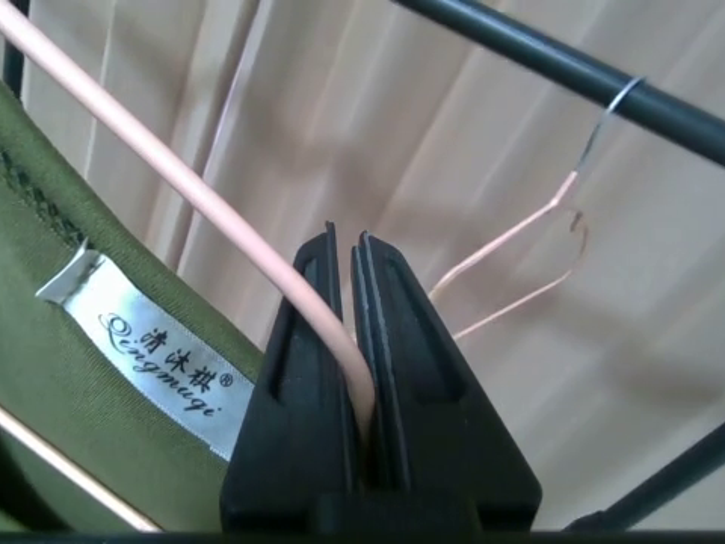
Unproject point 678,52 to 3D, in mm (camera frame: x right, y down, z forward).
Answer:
(287, -201, 477)

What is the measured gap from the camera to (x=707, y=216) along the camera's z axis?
1.766 ft

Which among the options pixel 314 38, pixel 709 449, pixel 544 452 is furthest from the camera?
pixel 544 452

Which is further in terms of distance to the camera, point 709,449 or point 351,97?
point 351,97

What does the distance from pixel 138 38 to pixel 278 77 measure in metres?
0.191

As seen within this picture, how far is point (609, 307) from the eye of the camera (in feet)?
2.015

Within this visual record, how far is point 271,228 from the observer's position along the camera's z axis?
69.0cm

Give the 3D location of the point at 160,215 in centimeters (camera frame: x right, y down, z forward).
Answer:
(-32.0, -9.0, 75.3)

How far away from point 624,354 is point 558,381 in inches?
3.46

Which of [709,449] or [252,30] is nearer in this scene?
[709,449]

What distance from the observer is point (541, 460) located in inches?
29.71

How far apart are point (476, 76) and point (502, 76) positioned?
25 mm

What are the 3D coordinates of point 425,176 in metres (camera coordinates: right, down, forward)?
(0.073, -0.114, 0.595)

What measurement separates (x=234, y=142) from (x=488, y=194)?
0.327 metres

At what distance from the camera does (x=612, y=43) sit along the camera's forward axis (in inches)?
19.11

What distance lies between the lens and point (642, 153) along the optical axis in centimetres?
52.7

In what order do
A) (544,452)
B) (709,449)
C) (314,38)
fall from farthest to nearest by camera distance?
(544,452)
(314,38)
(709,449)

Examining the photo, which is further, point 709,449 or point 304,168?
point 304,168

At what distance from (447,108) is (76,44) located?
490 millimetres

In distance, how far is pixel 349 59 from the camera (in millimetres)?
548

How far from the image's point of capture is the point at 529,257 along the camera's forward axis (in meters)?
0.612

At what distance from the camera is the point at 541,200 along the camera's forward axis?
22.72 inches

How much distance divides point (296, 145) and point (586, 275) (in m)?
0.381
